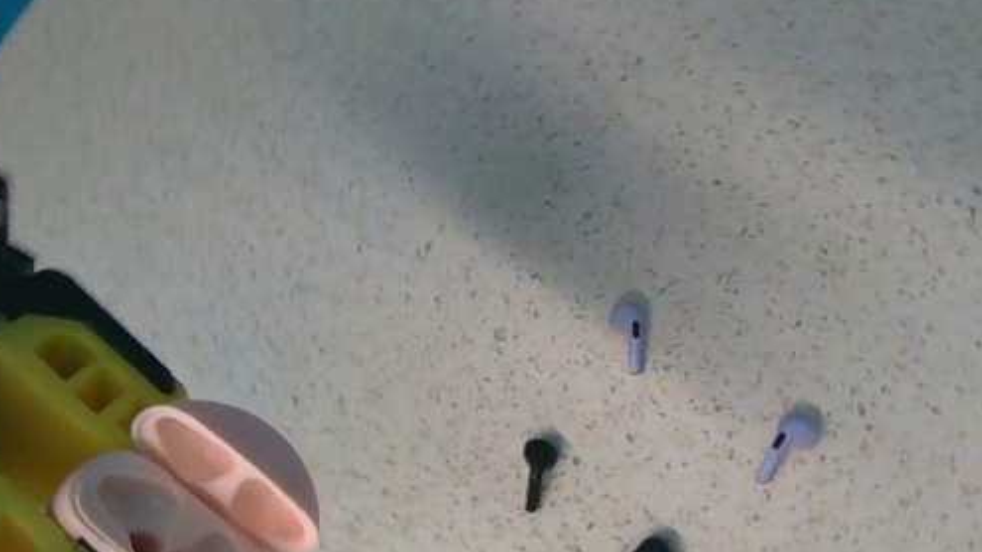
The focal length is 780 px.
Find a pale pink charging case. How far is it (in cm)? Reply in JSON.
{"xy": [187, 513], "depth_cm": 16.9}
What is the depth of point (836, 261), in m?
0.34
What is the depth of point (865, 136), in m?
0.35
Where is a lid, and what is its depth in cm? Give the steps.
Pixel: (223, 453)
Endpoints: (164, 405), (319, 529)
Apparent size = sqrt((319 - 164)**2 + (529 - 405)**2) = 198 px
Physical size ~ 4.3 cm
Distance from the camera = focal length * physical size / apparent size = 780 * 4.3 / 198 = 16.9 cm
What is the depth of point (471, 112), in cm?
41.2
